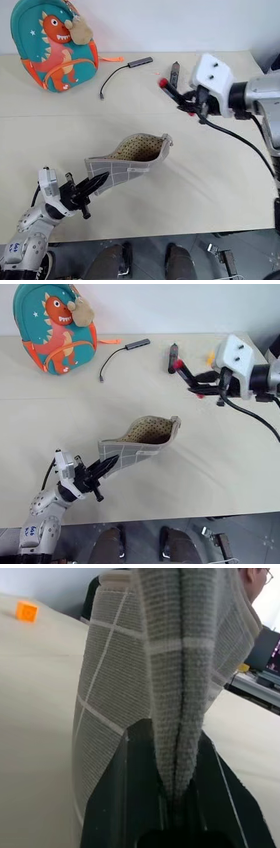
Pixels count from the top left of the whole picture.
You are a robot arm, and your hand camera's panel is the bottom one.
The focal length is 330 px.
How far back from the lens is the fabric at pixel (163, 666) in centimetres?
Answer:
6.3 cm
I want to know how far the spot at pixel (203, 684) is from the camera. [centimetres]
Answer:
6.3 cm
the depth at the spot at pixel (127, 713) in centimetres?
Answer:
13.0 cm
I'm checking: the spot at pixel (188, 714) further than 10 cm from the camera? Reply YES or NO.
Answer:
NO
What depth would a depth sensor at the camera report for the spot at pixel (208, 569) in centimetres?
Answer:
6.3 cm
